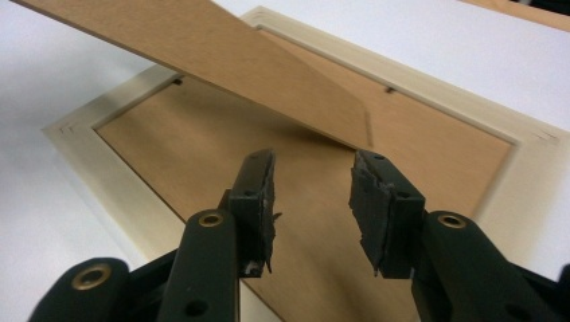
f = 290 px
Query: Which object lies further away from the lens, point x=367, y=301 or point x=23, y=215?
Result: Point x=23, y=215.
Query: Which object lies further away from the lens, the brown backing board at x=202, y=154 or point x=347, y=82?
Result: Point x=347, y=82.
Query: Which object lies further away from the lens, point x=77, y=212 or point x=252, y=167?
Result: Point x=77, y=212.
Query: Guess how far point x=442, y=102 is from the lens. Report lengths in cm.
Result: 18.4 cm.
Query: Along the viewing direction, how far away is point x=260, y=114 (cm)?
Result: 19.2 cm.
